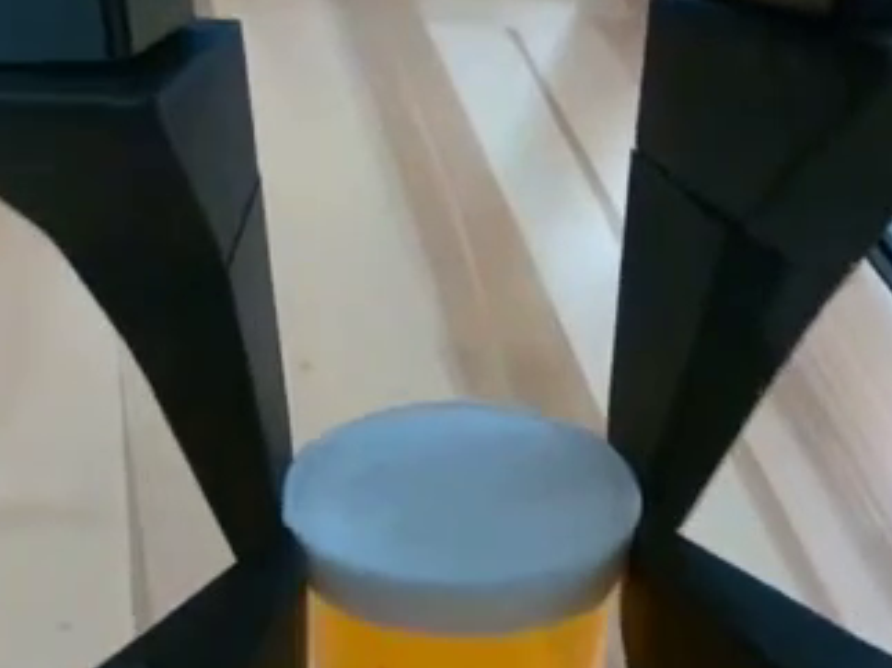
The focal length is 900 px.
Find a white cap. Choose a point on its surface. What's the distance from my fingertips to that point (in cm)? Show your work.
Where the fingertips would meet: at (456, 571), depth ≈ 11.0 cm
White cap: at (459, 501), depth ≈ 10.9 cm
Ahead = object depth − fingertip depth = 10.9 − 11.0 = -0.1 cm
Right of the fingertips ≈ 0.0 cm
Down from the fingertips ≈ -0.9 cm
Straight-line distance = √(ahead² + right² + down²) = √((-0.1)² + 0.0² + (-0.9)²) = 0.9 cm
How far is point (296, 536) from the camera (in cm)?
10.4
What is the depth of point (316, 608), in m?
0.106
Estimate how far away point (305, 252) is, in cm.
27.8
